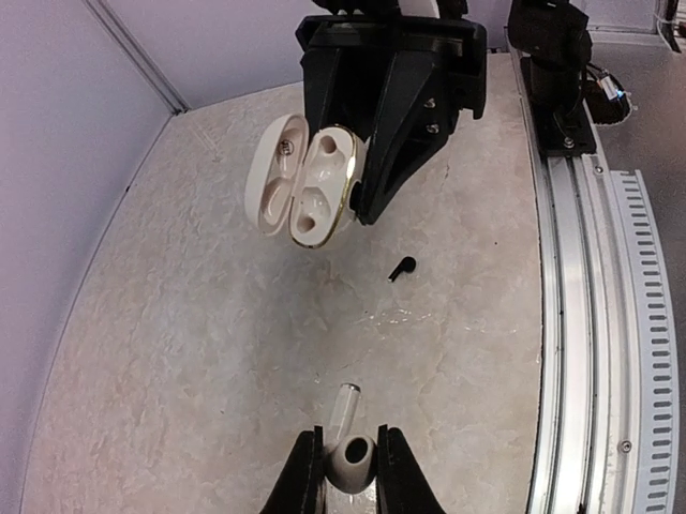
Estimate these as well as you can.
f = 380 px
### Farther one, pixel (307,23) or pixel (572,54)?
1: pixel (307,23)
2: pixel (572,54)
2

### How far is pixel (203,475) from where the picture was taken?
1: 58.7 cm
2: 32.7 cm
2

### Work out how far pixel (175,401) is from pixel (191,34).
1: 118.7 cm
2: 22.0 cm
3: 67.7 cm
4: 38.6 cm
3

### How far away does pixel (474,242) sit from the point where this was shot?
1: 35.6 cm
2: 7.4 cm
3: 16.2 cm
1

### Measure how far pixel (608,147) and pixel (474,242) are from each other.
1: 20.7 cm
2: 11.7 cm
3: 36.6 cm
1

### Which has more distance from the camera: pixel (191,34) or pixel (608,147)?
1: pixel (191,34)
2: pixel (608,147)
1

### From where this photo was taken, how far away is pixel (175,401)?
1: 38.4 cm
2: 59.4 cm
1

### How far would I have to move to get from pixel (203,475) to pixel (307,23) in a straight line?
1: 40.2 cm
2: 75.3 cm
1

